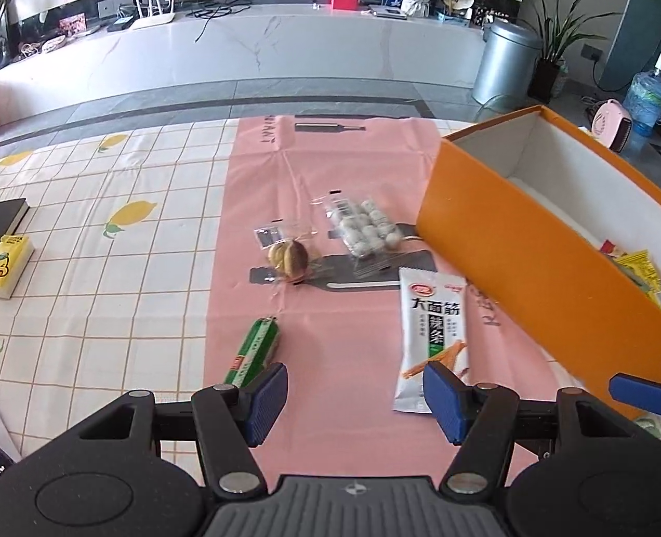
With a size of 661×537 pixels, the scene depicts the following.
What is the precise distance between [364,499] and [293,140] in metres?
0.486

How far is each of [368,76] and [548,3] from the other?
3.763ft

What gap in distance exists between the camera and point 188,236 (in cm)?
37.7

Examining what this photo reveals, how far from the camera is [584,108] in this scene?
5.829 feet

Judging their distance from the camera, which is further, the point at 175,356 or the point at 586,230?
the point at 586,230

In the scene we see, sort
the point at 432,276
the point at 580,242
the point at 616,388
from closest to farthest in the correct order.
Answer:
the point at 616,388
the point at 580,242
the point at 432,276

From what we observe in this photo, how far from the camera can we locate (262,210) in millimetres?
407

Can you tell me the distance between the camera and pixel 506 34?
129.3 cm

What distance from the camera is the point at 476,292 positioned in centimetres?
35.1

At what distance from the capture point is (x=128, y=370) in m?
0.280

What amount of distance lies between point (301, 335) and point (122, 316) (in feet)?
0.541

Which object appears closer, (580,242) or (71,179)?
(580,242)

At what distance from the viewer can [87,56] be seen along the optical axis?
128.6 cm

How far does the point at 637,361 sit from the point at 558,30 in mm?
2031

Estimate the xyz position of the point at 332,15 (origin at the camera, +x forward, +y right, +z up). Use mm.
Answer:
(1384, -9, 1060)

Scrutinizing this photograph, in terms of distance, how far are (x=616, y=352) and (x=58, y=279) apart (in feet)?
1.720

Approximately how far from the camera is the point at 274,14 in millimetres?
1364

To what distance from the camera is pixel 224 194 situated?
1.376 ft

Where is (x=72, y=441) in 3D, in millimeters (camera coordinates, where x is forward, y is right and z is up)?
(63, -55, -36)

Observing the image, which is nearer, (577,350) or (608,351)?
(608,351)

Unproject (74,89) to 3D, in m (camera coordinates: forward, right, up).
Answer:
(1.382, -1.209, 0.838)

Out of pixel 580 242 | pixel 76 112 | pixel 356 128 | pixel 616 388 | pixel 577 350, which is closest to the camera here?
pixel 616 388

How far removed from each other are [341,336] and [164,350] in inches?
5.82
